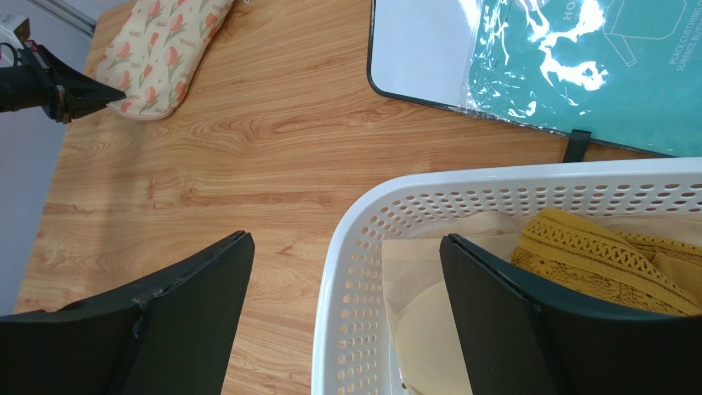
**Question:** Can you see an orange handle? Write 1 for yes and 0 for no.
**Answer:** 0

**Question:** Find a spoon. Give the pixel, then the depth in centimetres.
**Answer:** Not in frame.

